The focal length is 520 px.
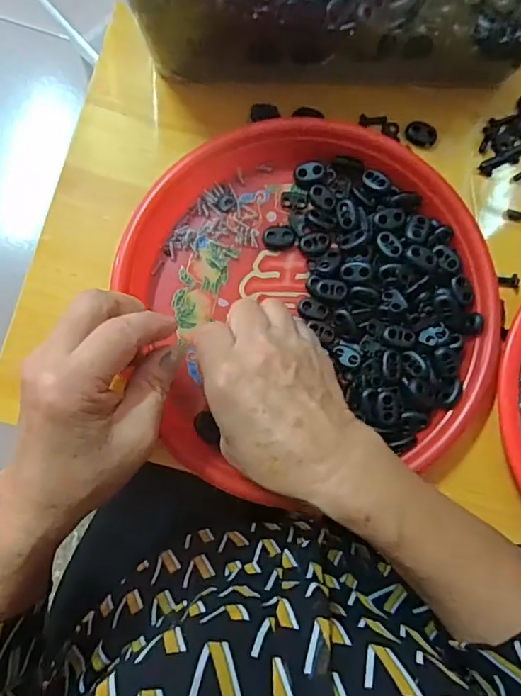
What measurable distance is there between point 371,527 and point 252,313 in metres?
0.132

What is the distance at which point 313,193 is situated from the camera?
0.350 meters

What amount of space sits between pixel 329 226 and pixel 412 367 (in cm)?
10.7

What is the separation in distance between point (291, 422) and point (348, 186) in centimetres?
17.8

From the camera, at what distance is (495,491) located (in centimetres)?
36.7

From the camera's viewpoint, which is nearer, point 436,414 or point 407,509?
point 407,509

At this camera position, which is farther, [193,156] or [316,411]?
[193,156]

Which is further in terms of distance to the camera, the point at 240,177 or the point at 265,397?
the point at 240,177

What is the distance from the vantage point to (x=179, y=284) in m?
0.345

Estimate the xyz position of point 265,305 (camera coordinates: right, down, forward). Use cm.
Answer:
(0.3, -2.5, 31.1)

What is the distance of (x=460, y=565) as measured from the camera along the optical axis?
0.858 ft

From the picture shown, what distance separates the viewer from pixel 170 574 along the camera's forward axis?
0.364 meters

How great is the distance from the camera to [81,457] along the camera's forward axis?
237mm

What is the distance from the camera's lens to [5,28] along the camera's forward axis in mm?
937

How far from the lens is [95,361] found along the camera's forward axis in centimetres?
23.4

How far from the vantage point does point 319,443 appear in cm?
26.0

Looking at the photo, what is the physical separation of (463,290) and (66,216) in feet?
0.863

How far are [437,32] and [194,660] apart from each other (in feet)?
1.178

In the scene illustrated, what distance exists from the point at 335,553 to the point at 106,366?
211mm

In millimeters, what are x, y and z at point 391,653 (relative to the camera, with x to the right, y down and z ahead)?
(58, 134, 229)

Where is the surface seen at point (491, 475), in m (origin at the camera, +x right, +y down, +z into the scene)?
(0.162, 0.089, 0.366)
